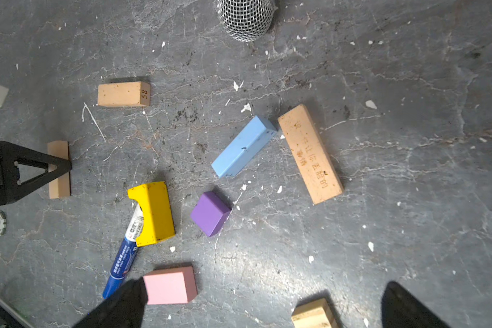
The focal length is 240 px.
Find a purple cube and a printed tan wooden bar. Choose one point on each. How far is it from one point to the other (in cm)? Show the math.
Purple cube: at (211, 212), depth ≈ 23.3 cm
Printed tan wooden bar: at (312, 159), depth ≈ 19.6 cm
Gap across the image ≈ 10.2 cm
Depth gap = 23.3 - 19.6 = 3.7 cm
Distance = sqrt(gap across the image^2 + depth gap^2) = sqrt(10.2^2 + 3.7^2) = 10.9 cm
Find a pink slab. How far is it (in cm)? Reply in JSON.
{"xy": [170, 284], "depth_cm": 25.2}
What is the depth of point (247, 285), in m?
0.233
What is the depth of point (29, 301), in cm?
38.9
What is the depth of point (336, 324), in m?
0.198
